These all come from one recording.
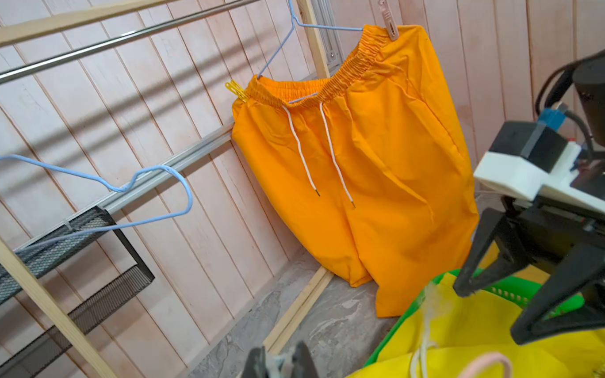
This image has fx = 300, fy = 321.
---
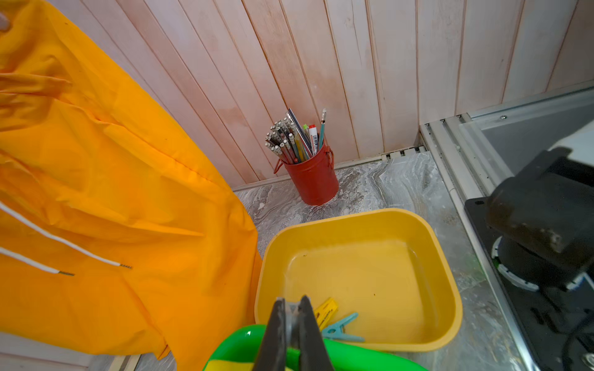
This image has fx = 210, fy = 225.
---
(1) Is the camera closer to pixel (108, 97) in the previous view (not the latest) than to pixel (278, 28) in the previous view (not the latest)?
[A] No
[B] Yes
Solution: [B] Yes
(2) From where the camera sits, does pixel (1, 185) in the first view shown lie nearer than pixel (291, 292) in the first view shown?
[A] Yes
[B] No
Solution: [A] Yes
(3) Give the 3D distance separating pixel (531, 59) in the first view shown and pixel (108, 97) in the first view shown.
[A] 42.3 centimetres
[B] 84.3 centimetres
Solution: [B] 84.3 centimetres
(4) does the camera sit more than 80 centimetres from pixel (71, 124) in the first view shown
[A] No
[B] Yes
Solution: [A] No
